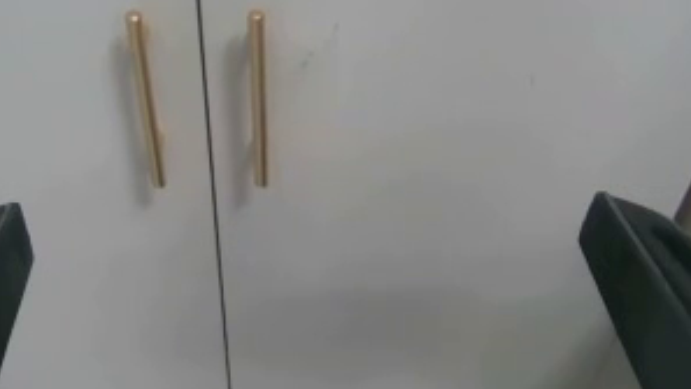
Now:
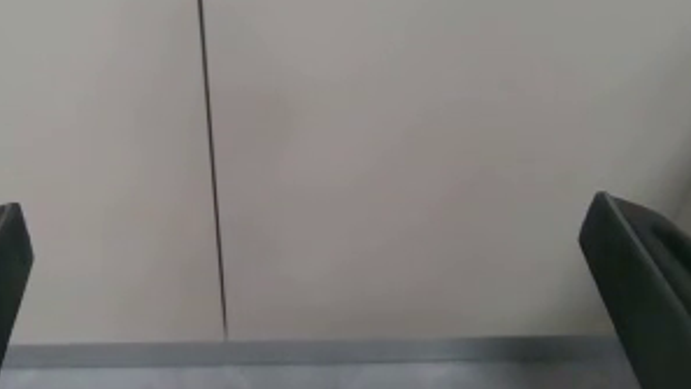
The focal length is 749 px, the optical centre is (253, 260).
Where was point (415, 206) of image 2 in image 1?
[389, 358]
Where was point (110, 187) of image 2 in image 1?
[141, 347]
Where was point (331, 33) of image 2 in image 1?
[318, 250]
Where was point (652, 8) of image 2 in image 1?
[571, 232]
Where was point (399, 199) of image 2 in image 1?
[375, 354]
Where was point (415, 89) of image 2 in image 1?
[386, 284]
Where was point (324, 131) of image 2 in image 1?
[314, 311]
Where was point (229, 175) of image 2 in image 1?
[237, 339]
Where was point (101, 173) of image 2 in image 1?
[134, 338]
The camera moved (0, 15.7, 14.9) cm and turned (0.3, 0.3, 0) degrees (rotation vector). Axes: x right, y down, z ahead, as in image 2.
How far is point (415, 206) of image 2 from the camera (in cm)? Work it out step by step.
Match in image 1: (389, 358)
Lens distortion: small
With the camera's turn undone = (389, 358) rotated by (-0.3, -0.3, 0) degrees = (385, 362)
Shift in y = 362 − 206 = 156 px
Pixels from centre = 362 − 260 = 102 px
Depth = (focal length × move down − pixels from centre × move ahead) ÷ shift = (749 × 15.7 − 102 × 14.9) ÷ 156 = (11759.3 − 1519.8) ÷ 156 = 10239.5 ÷ 156 = 65.6 cm
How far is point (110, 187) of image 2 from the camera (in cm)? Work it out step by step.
Match in image 1: (141, 347)
Lens distortion: small
With the camera's turn undone = (141, 347) rotated by (-0.3, -0.3, 0) degrees = (137, 351)
Shift in y = 351 − 187 = 164 px
Pixels from centre = 351 − 260 = 91 px
Depth = (focal length × move down − pixels from centre × move ahead) ÷ shift = (749 × 15.7 − 91 × 14.9) ÷ 164 = (11759.3 − 1355.9) ÷ 164 = 10403.4 ÷ 164 = 63.4 cm
